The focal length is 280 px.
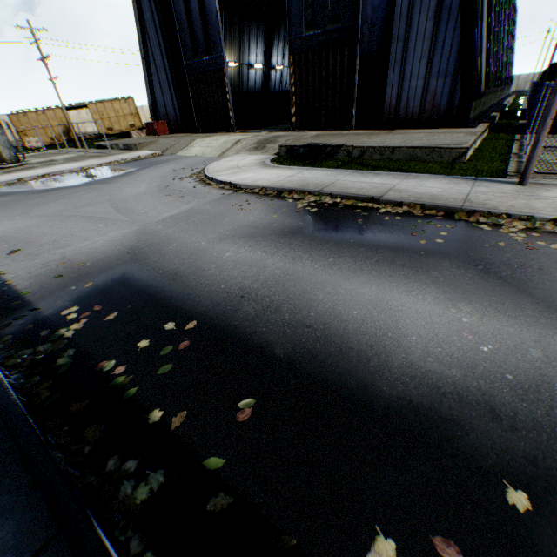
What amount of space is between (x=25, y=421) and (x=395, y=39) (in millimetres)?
19903

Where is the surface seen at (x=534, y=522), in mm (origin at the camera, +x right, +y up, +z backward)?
(1703, -1622, -1851)

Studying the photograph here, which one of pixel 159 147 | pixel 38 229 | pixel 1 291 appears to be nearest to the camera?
pixel 1 291

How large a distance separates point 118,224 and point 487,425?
8.60 m

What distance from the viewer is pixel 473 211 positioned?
6.14 m

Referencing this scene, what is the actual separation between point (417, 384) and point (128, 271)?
504 cm

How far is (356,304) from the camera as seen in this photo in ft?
12.9

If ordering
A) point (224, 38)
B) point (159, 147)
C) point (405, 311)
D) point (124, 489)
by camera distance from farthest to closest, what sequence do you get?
point (224, 38)
point (159, 147)
point (405, 311)
point (124, 489)

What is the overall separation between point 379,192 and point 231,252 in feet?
15.2

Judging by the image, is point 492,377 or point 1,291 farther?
point 1,291

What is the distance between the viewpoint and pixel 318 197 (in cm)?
823

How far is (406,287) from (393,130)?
1491 centimetres

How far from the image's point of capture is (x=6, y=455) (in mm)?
2289

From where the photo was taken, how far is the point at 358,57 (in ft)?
51.1

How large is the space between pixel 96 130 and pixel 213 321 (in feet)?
165

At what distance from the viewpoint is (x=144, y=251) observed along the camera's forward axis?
5.98 m

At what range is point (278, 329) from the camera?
11.9 ft

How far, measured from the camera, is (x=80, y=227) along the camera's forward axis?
7.66 metres

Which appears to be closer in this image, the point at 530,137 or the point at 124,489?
the point at 124,489

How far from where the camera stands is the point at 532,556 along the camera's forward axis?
1720 millimetres

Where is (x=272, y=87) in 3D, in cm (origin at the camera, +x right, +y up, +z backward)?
(-80, 2707, -3947)

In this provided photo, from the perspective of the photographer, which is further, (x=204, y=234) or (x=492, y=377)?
(x=204, y=234)

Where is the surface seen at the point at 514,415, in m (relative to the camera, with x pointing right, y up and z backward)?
(2.08, -1.21, -2.46)
